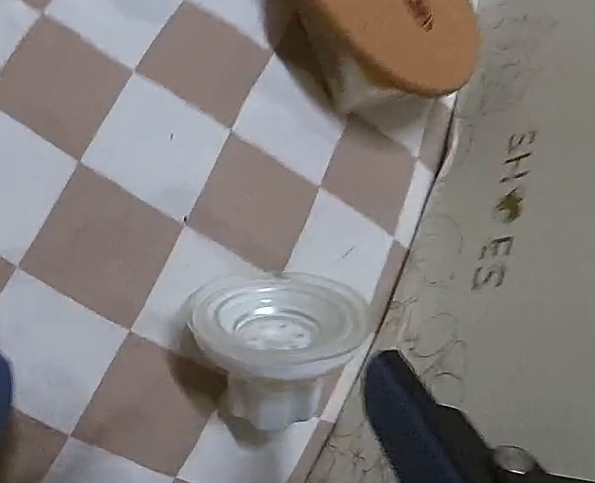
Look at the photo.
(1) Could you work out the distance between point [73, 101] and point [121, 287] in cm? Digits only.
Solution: 6
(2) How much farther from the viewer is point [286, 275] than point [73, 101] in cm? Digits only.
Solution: 3
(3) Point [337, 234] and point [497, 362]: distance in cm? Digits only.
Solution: 8
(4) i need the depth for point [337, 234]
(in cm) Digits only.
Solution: 19
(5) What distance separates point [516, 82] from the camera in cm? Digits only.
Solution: 20
